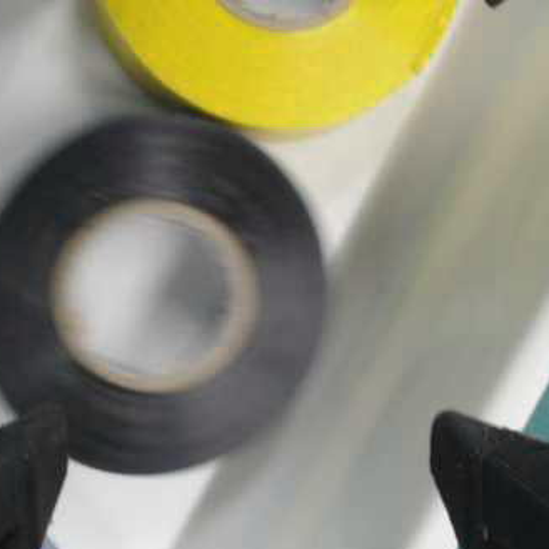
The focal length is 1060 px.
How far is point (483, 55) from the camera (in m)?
0.233
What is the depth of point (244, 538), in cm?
23.4
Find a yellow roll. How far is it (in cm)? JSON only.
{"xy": [251, 74], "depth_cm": 20.5}
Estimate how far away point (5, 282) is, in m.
0.202
